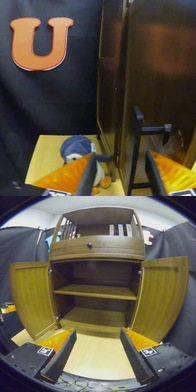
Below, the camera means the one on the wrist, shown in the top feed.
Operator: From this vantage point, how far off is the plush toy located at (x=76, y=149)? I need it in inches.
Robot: 14.2
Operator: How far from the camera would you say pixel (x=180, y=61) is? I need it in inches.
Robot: 4.9
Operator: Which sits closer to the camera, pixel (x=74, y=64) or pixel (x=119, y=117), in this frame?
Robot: pixel (x=119, y=117)
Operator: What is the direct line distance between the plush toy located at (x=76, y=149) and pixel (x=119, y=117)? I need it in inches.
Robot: 5.5
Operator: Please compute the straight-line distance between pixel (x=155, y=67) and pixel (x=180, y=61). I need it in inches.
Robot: 2.3
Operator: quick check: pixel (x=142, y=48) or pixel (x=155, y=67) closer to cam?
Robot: pixel (x=155, y=67)
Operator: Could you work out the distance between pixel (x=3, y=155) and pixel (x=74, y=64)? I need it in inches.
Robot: 26.9
